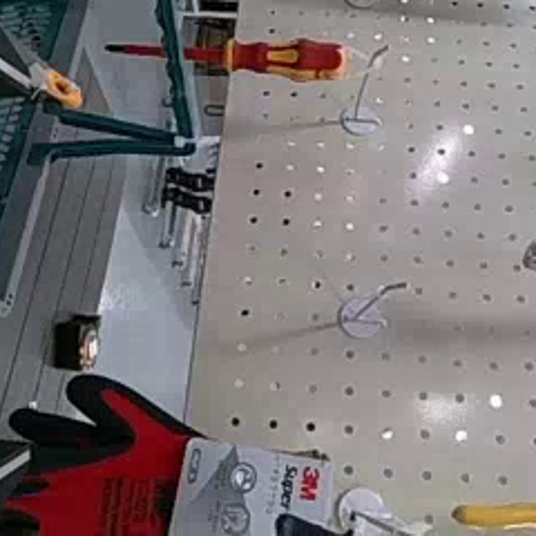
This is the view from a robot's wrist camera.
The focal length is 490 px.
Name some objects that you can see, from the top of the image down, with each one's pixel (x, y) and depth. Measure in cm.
1. red and yellow screwdriver: [300, 59], 39.3 cm
2. metal pegboard hook: [358, 119], 47.6 cm
3. metal pegboard hook: [362, 318], 40.1 cm

